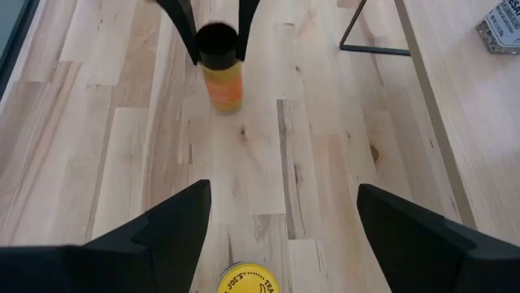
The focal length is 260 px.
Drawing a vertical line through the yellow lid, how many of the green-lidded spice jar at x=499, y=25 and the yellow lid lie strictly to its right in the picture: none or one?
one

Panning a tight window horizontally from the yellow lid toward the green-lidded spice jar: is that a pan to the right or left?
right

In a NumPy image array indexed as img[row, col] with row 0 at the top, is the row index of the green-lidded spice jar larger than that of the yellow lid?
no

